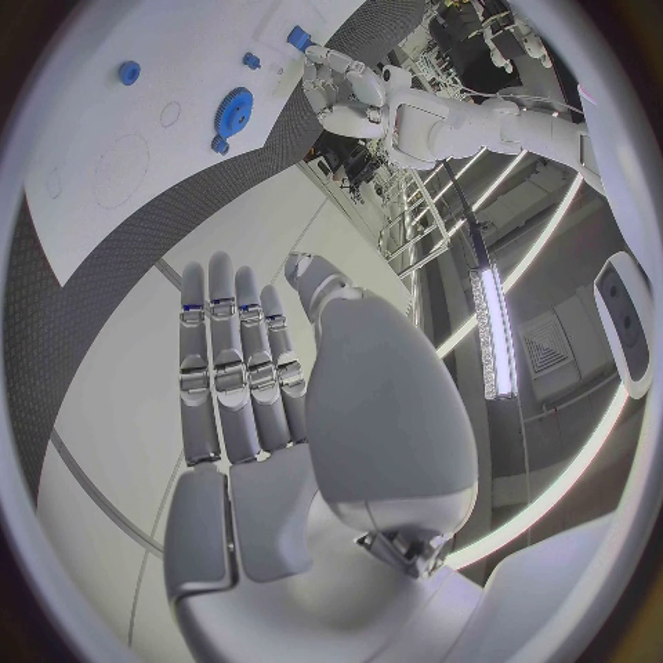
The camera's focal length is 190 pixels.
Question: Which is the more distant of the surface at column 166, row 297 and the surface at column 283, row 245?
Answer: The surface at column 283, row 245

Question: Between the surface at column 177, row 260 and the surface at column 307, row 213, which is further from where the shot was taken?
Answer: The surface at column 307, row 213

Question: What's the depth to the surface at column 445, row 304?
Answer: 194.2 cm

Question: what is distance of the surface at column 479, row 290 to the camera
Answer: 50.2 cm

Question: distance camera the surface at column 355, row 265
Answer: 110.0 cm

